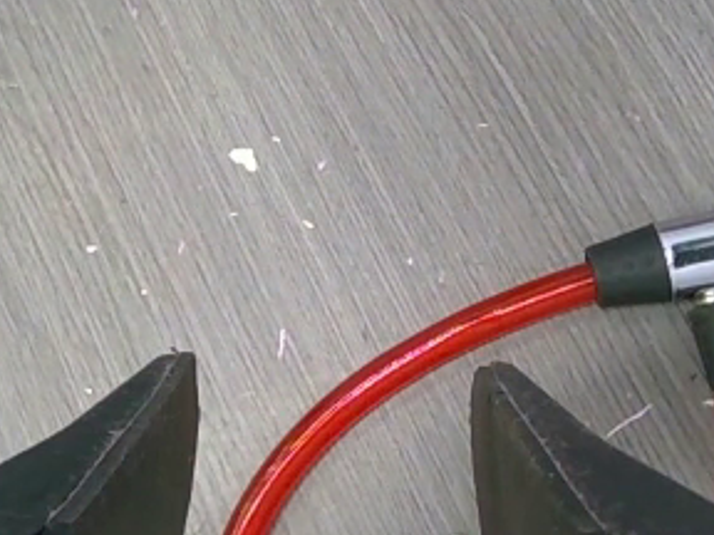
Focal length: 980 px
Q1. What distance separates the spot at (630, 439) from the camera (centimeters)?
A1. 30.4

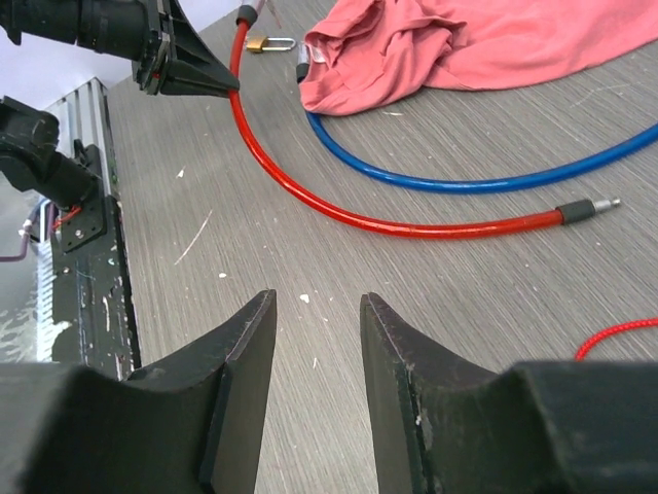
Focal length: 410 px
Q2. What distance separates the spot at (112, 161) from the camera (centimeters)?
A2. 62.5

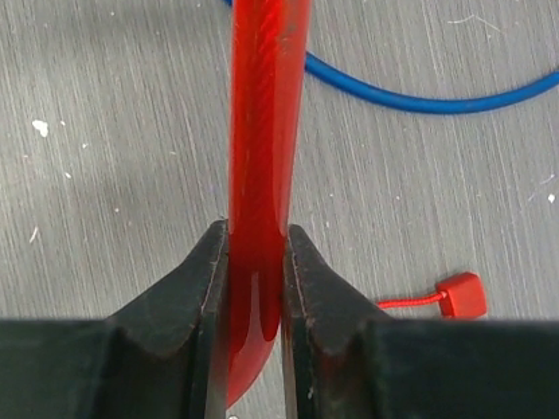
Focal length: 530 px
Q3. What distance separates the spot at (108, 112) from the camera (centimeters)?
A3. 32.8

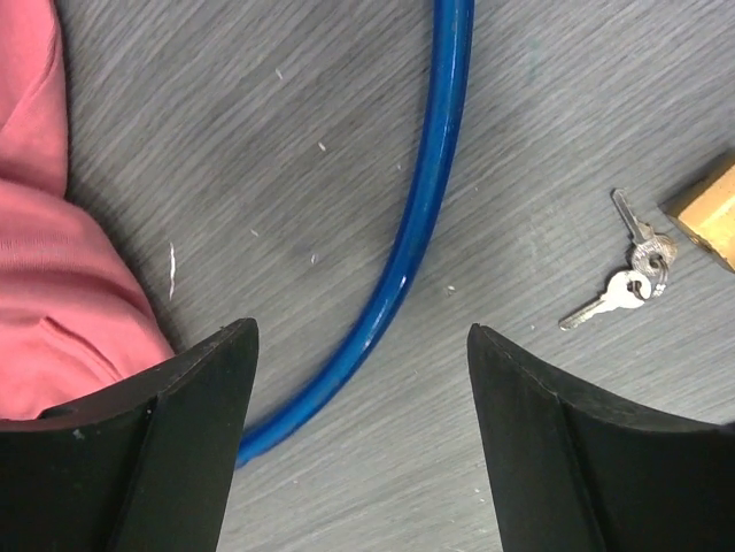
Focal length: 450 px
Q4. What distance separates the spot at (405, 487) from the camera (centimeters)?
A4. 21.5

